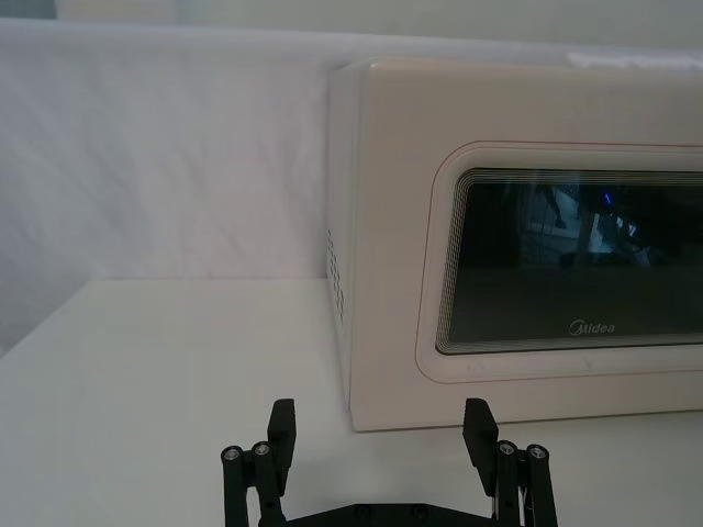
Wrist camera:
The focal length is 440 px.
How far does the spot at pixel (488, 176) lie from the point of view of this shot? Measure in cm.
24.2
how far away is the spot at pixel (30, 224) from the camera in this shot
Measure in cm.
51.6
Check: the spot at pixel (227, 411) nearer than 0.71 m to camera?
Yes.
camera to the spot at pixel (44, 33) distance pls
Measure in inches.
17.3
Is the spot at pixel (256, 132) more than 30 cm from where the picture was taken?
Yes.
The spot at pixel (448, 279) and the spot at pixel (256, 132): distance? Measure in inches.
13.0
